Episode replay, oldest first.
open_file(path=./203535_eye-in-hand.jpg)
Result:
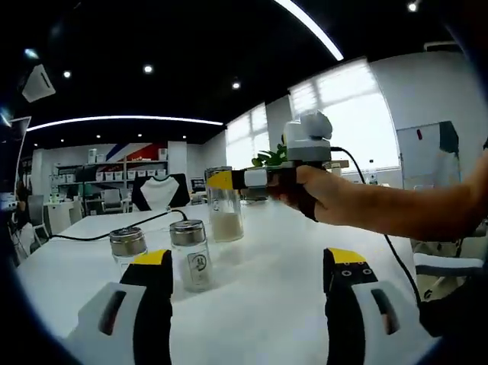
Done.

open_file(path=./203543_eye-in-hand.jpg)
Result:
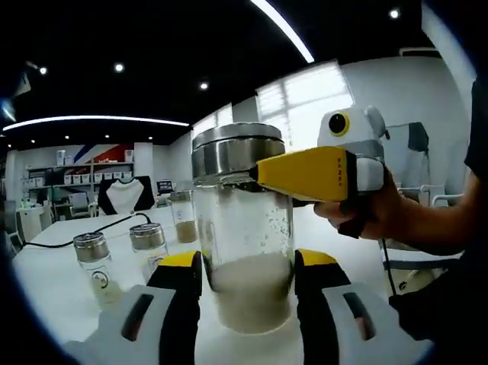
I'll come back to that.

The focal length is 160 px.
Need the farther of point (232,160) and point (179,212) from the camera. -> Point (179,212).
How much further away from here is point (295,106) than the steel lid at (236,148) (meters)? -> About 2.34 metres.
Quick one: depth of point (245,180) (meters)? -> About 0.08 metres.
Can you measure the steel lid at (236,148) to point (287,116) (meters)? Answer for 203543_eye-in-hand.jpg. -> About 2.77 metres.
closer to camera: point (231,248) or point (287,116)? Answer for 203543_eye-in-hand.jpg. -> Point (231,248).
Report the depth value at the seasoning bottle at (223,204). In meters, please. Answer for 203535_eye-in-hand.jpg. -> About 0.34 metres.
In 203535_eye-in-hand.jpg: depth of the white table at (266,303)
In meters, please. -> About 0.14 metres.
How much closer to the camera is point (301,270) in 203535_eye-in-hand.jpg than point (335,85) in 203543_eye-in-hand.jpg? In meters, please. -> 1.74 metres.
